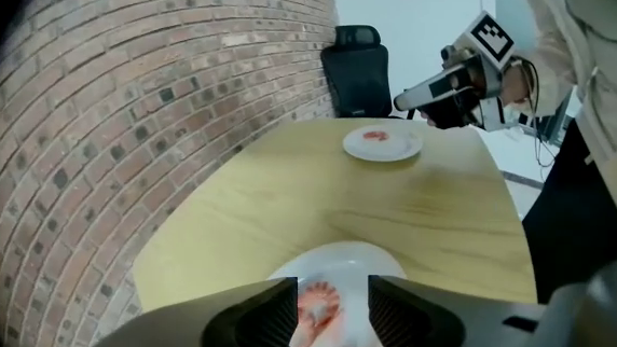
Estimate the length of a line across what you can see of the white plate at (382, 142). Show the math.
True size ≈ 15.2 cm
Edges: (343, 142), (422, 142)
Size in the image = 422 - 343 = 79 px
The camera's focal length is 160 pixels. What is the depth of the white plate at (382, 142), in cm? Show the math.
Depth = focal length · true size / size in the image = 160 · 15.2 / 79 = 30.8 cm
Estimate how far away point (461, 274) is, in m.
0.119
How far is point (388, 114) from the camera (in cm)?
117.8
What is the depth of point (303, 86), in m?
0.828
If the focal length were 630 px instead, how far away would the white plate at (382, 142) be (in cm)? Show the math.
Depth = focal length · true size / size in the image = 630 · 15.2 / 79 = 121.2 cm
